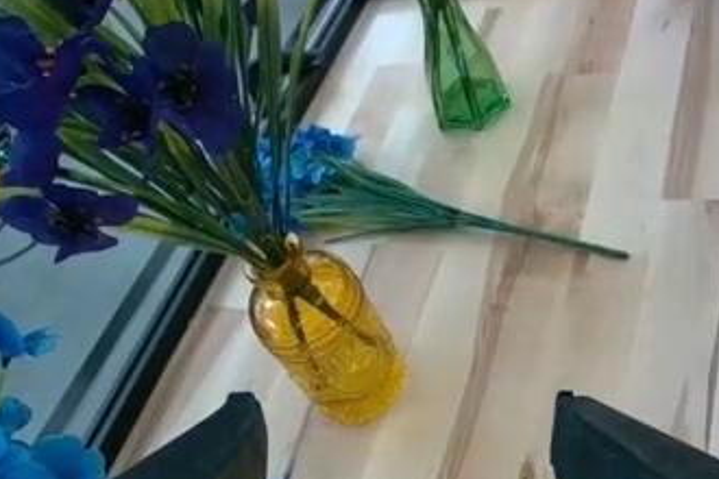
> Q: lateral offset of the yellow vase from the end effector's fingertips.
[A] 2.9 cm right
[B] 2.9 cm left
B
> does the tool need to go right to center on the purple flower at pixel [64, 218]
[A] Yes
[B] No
B
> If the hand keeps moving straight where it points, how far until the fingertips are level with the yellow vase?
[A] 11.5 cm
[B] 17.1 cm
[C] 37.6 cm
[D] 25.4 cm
D
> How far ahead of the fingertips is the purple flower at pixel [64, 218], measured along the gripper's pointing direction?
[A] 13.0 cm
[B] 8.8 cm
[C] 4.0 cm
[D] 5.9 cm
B
